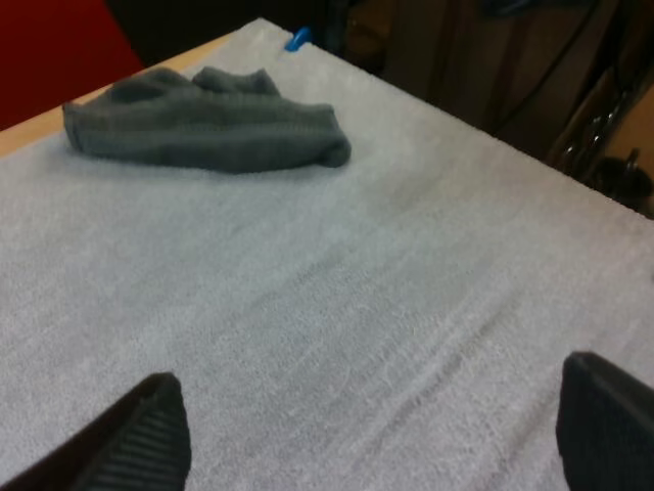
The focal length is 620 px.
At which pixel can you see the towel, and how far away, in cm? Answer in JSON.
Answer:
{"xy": [209, 127], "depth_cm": 60.1}

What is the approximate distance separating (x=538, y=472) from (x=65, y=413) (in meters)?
0.315

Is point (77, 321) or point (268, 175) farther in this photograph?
point (268, 175)

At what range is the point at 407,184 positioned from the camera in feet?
2.027

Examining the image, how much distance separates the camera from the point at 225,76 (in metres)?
0.656

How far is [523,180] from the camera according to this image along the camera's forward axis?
64.4 centimetres

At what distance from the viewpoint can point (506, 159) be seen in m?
0.666

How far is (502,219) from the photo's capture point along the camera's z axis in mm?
598

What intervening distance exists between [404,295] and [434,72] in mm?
695

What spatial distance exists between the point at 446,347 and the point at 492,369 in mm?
38

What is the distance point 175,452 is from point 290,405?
34.5 cm

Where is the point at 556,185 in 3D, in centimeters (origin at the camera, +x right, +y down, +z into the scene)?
(22.1, -7.2, 64.4)

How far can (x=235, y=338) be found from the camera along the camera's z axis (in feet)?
1.532

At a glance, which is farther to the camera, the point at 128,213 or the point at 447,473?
the point at 128,213

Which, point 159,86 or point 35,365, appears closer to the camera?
point 35,365

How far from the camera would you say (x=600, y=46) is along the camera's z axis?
1018 mm

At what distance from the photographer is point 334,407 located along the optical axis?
0.437 m

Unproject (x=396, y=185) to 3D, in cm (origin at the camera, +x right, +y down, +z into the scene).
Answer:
(5.5, -7.0, 61.5)
